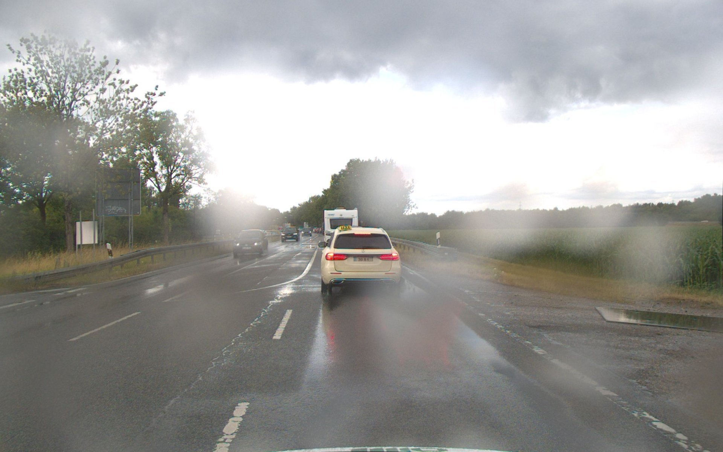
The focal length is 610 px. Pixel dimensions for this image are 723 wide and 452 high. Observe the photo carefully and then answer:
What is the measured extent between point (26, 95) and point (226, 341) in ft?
94.1

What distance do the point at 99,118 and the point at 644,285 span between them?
30.3 m

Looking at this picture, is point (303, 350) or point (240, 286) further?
point (240, 286)

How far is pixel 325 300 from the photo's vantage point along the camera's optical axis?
13.0 metres

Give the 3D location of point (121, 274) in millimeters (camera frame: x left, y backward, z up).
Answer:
(8702, -21486, -1734)

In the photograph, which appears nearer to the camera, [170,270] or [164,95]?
[170,270]

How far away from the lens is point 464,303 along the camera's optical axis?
1182 cm

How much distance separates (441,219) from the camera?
22545mm

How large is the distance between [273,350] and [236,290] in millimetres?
7837

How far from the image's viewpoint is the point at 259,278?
1840 cm

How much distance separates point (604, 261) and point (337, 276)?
1556 cm

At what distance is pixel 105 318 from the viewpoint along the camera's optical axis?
35.0 feet

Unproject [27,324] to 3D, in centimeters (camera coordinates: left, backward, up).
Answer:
(577, -1033, -165)

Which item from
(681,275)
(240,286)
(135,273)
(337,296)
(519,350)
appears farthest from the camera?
(135,273)

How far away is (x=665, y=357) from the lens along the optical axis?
7.45 m

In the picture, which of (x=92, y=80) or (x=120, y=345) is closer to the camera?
(x=120, y=345)

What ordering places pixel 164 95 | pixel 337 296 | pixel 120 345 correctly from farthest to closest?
pixel 164 95 → pixel 337 296 → pixel 120 345

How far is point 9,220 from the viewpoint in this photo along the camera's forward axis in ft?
159

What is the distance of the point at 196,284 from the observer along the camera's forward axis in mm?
17004

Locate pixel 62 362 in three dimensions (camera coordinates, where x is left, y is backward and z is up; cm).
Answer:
(350, -698, -153)

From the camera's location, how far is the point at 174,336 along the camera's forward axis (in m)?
8.56

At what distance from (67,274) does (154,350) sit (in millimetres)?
13672

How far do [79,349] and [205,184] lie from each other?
135 ft
